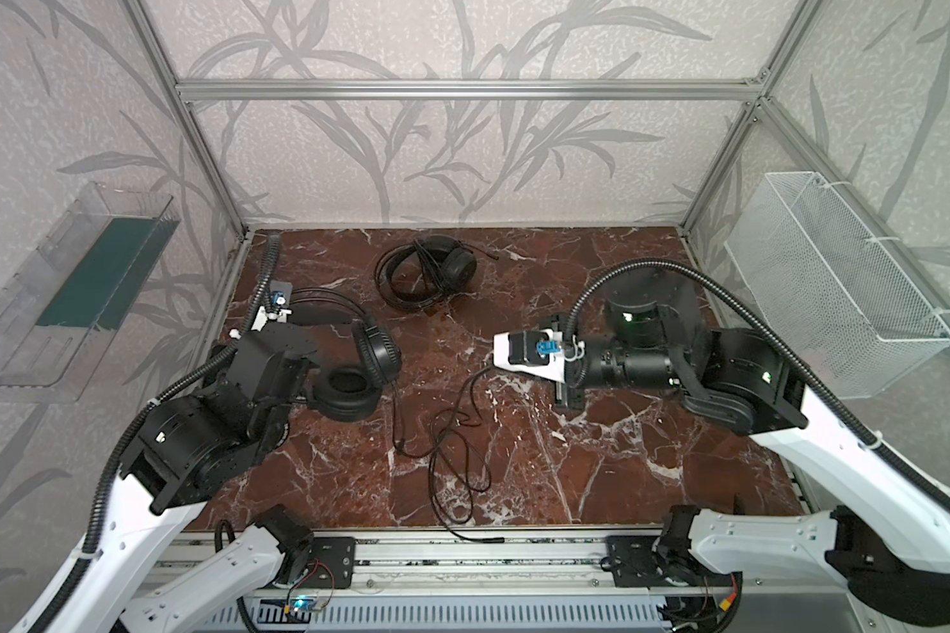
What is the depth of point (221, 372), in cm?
53.2
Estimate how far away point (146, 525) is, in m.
0.375
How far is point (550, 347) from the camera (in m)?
0.416
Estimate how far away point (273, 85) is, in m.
0.971
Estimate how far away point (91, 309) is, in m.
0.615
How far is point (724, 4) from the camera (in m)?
0.864
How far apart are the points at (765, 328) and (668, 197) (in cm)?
90.1
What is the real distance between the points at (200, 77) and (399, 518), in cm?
92.8
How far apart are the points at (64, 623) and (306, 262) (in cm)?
84.2
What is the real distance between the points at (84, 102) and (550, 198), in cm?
97.6
